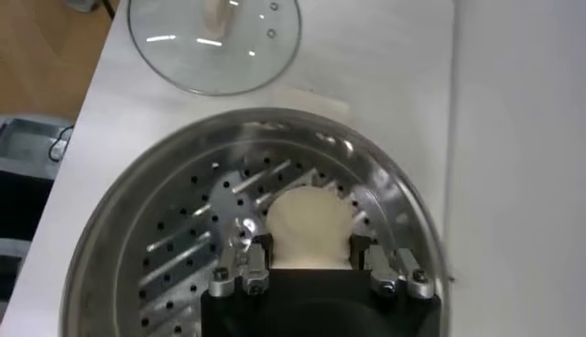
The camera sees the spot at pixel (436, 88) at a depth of 55 cm.
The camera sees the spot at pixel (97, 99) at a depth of 45 cm.
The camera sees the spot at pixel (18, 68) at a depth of 114 cm.
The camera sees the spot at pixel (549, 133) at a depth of 56 cm.
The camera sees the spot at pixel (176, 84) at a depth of 47 cm.
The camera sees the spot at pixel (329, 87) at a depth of 51 cm.
